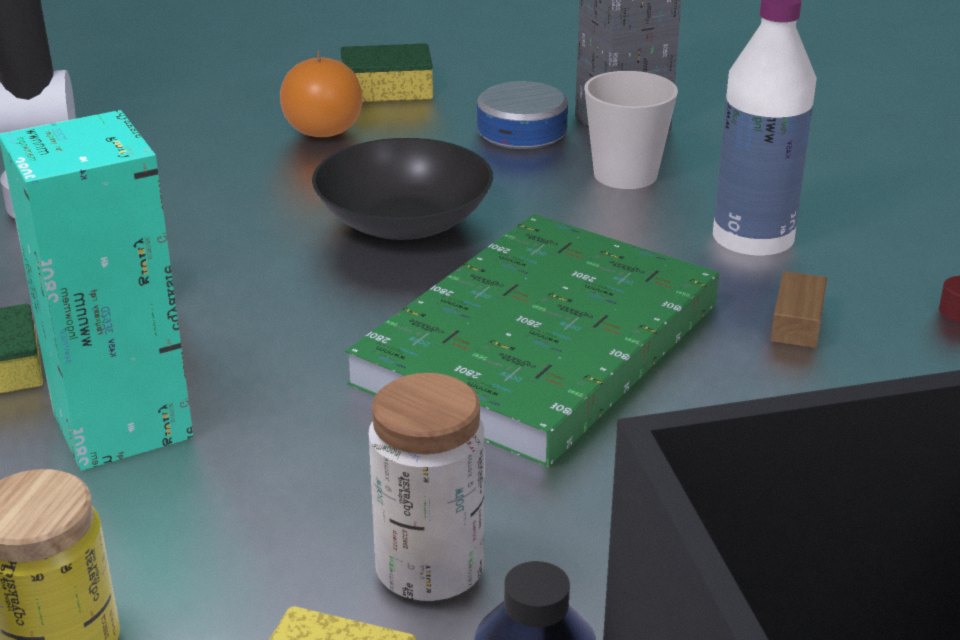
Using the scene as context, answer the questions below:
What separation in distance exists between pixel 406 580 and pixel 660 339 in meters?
0.302

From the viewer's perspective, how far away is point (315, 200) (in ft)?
4.027

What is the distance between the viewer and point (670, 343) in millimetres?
1029

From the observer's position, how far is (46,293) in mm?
841

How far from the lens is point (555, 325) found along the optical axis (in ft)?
3.302

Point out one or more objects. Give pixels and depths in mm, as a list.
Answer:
- block (799, 309): 1031 mm
- box (100, 284): 853 mm

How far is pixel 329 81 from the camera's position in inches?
50.84

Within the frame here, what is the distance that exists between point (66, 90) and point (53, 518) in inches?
21.13

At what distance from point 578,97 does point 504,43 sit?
0.688ft

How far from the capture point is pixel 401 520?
77.6 cm

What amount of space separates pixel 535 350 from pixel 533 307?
5.6 cm

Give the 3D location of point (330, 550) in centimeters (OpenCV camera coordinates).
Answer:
(-8.9, 13.7, 84.8)

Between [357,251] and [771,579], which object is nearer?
[771,579]

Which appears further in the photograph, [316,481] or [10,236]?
[10,236]

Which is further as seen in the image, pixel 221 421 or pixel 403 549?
pixel 221 421

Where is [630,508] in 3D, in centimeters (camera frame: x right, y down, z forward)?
(6.2, 7.8, 58.7)

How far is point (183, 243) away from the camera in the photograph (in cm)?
116.3

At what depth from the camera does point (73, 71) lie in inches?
57.86
